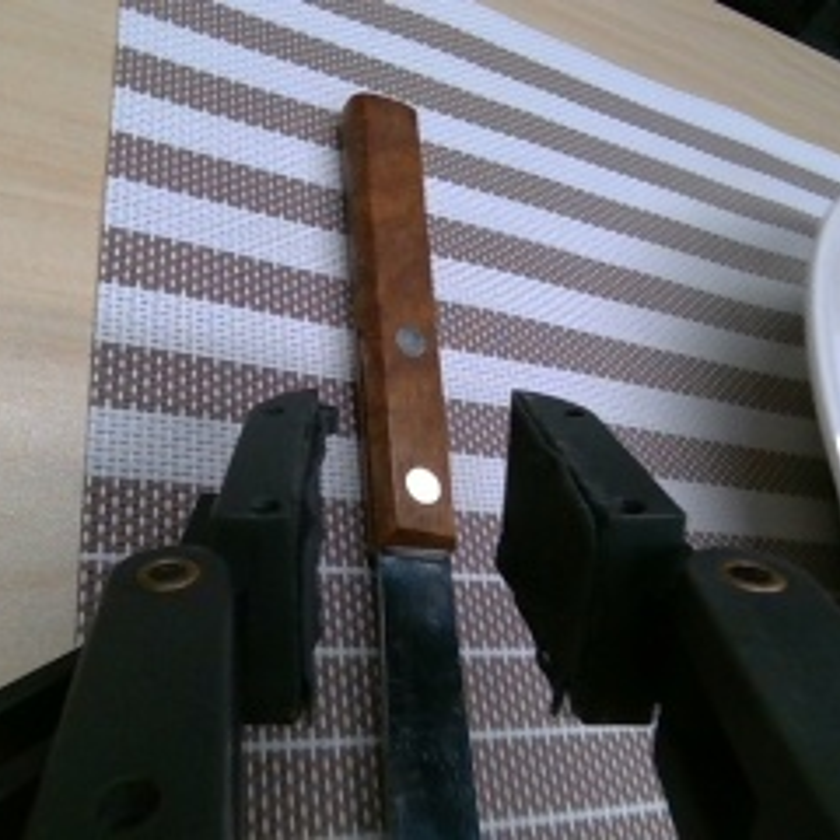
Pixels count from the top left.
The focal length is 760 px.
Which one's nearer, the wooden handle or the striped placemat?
The wooden handle.
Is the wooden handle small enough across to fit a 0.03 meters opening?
Yes.
